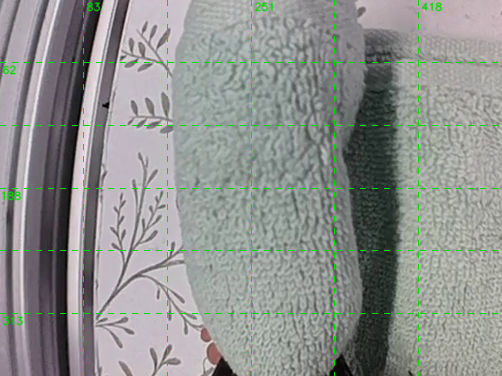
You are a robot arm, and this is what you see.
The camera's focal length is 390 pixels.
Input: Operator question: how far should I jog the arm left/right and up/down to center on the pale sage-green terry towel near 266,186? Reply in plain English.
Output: It needs 0.003 meters to the left and 0.052 meters up.
